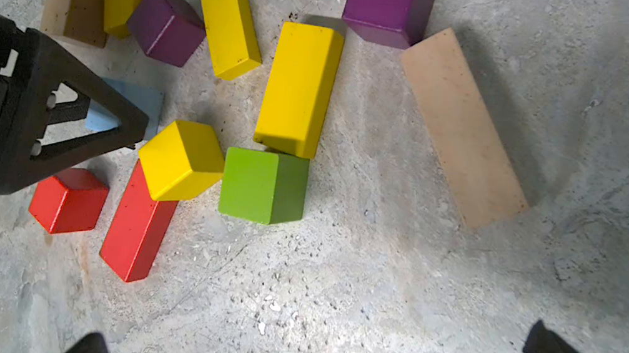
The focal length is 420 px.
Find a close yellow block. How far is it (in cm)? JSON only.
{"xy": [292, 116], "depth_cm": 20.7}
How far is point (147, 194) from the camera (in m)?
0.24
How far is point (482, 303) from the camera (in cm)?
17.4
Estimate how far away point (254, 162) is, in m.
0.20
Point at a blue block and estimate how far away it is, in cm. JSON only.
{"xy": [145, 98], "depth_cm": 26.8}
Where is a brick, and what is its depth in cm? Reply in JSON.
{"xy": [483, 181], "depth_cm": 16.7}
